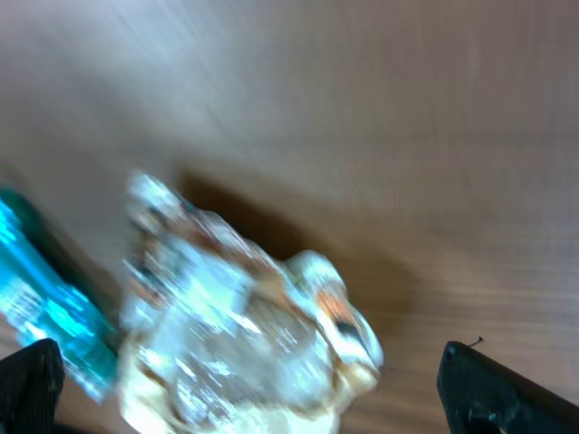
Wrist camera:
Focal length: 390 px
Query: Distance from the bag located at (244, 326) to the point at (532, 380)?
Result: 0.142 metres.
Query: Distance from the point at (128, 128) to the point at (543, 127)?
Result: 0.194 metres.
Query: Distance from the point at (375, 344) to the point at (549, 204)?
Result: 0.092 metres.
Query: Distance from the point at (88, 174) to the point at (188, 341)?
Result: 0.121 metres.
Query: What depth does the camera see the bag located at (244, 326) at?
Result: 0.198 metres.
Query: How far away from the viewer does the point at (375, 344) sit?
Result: 0.182 metres.
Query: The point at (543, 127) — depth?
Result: 0.155 metres.
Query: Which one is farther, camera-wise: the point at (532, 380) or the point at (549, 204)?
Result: The point at (532, 380).
